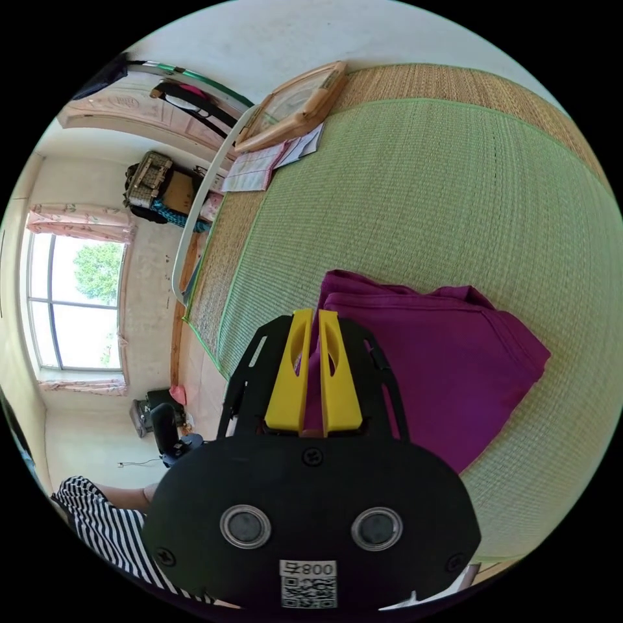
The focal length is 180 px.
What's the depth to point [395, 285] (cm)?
I'd say 19.4 centimetres.

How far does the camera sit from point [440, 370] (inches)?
6.0 inches, roughly.

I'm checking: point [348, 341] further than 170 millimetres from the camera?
no

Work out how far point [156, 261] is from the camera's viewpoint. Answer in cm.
Point [156, 261] sits about 176.4 centimetres away.

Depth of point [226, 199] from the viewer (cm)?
I'd estimate 50.6 centimetres.

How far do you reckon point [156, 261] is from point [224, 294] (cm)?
Roughly 235.1 centimetres in a straight line.

